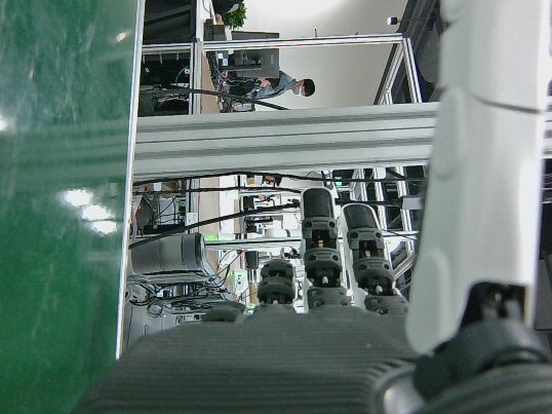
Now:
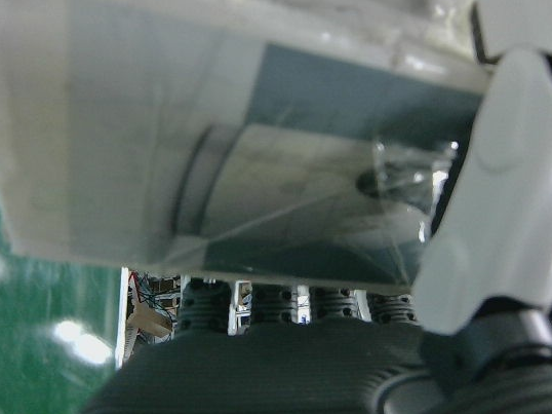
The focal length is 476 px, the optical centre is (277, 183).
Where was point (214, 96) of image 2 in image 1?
out of view
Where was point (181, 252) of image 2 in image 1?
out of view
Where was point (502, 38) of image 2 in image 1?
moved
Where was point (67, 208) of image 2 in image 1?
out of view
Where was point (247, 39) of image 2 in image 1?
out of view
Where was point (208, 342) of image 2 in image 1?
on the gripper
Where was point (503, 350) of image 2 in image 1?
on the gripper
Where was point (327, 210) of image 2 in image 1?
out of view
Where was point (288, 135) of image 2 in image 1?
out of view
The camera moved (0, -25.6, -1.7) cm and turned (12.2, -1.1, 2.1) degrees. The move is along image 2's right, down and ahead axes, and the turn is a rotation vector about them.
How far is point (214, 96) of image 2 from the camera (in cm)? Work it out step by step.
In image 1: out of view, so can't triangulate
Depth by eye ~ 8.7 cm
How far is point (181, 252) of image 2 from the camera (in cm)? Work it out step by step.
In image 1: out of view, so can't triangulate
Depth by eye ~ 12.1 cm
